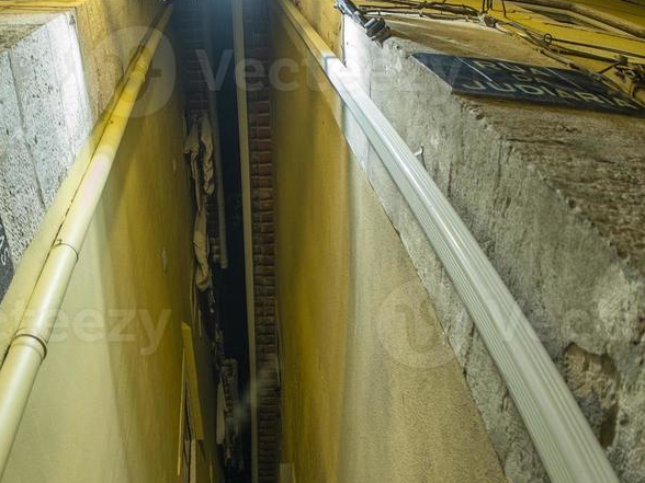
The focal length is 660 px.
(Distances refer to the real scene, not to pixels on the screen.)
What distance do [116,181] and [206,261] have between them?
12.7 ft

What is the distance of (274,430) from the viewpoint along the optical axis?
30.8 ft

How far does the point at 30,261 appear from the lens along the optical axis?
2209 mm

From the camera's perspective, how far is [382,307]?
3.03m

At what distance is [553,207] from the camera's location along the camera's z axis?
1.54 metres

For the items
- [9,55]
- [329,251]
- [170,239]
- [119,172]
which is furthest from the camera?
[170,239]

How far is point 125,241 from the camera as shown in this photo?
3965mm

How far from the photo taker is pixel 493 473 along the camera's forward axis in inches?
68.9

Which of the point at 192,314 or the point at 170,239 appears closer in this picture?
the point at 170,239

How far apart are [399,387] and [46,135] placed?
173 cm

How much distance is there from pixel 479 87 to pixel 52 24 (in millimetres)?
1615

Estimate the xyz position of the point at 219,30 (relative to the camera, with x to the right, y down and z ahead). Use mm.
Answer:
(-1037, -1952, 6603)

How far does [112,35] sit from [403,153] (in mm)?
2313

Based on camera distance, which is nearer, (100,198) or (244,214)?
(100,198)

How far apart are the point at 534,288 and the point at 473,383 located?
36cm

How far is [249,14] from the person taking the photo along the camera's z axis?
21.1 feet

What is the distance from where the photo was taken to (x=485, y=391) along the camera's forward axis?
1.73 meters

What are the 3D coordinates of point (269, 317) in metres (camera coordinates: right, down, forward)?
(-0.73, 1.00, 8.44)

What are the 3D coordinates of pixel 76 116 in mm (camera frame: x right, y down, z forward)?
(-1105, -546, 2907)

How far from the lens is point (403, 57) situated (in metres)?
2.54

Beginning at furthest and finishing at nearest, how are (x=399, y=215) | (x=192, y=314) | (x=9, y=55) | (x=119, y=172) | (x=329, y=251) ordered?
1. (x=192, y=314)
2. (x=329, y=251)
3. (x=119, y=172)
4. (x=399, y=215)
5. (x=9, y=55)

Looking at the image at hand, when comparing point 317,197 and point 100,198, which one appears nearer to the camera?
point 100,198

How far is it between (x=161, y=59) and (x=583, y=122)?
4.30m
